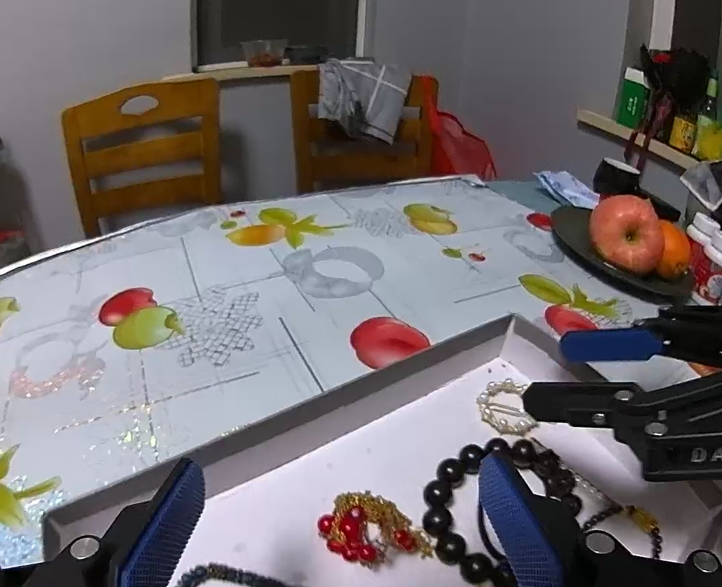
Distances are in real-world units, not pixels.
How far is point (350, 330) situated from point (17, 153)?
1161 millimetres

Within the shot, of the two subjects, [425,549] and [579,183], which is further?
[579,183]

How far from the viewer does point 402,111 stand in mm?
1085

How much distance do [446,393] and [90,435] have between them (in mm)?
222

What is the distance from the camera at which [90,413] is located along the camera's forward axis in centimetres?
21.3

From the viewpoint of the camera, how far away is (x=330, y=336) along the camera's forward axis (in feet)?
0.956

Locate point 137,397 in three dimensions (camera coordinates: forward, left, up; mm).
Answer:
(229, 142, -62)

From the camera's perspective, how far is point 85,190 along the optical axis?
877mm

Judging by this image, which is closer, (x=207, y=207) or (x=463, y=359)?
(x=463, y=359)

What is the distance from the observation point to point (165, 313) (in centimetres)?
30.3

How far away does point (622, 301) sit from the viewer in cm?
37.1

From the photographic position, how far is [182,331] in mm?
286

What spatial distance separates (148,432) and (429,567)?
171 millimetres

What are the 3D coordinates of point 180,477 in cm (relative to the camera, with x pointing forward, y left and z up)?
(8.9, 4.5, -4.5)

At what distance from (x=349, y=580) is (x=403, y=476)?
0.207 feet

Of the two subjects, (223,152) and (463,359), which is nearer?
(463,359)

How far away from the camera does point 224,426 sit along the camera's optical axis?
0.219 m

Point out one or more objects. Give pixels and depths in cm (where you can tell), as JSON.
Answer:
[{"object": "dark plate", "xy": [578, 238], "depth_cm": 43.3}, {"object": "black bead bracelet", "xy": [443, 513]}, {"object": "shallow white box", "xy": [396, 373], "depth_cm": 21.8}]
